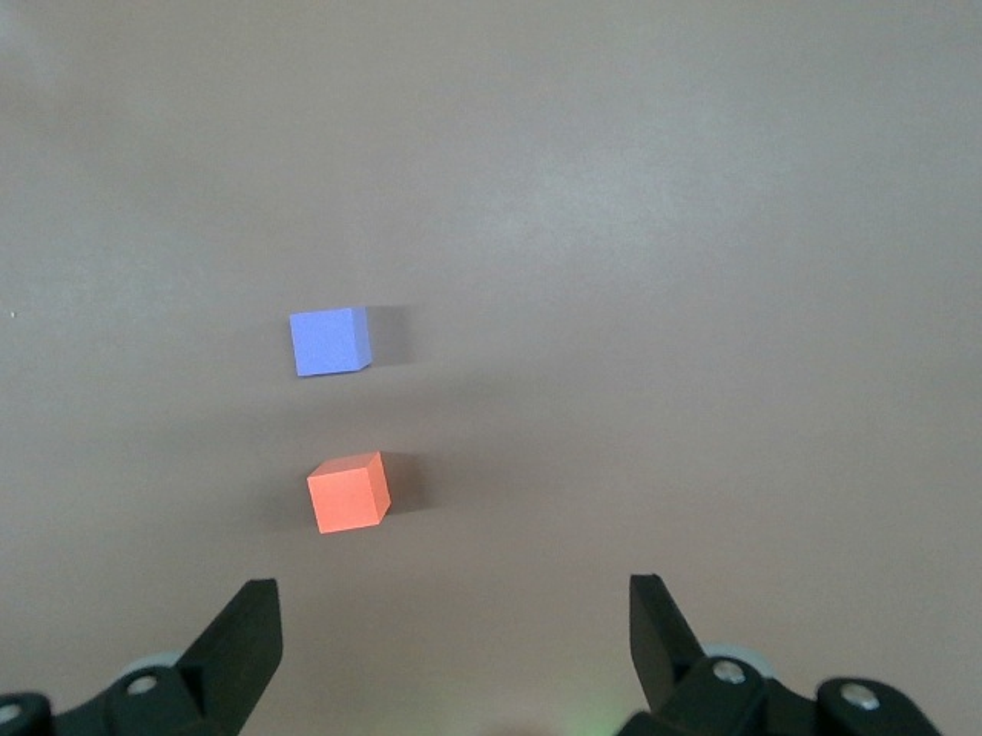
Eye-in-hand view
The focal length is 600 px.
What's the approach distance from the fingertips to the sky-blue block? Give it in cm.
42
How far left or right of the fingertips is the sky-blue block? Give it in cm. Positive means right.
-14
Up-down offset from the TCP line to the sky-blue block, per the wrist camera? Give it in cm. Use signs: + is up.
4
